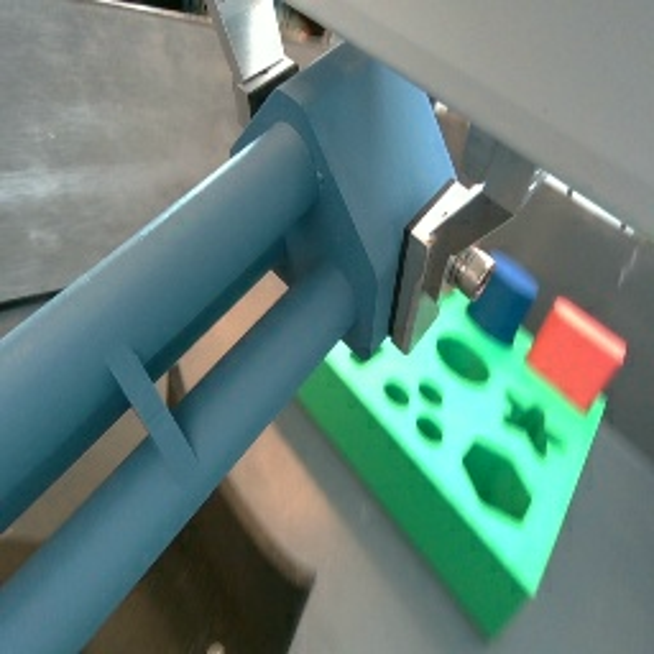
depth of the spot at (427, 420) roughly 30.2 centimeters
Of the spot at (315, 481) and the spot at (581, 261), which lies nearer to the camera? the spot at (315, 481)
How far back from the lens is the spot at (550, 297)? roughly 47.8 centimeters
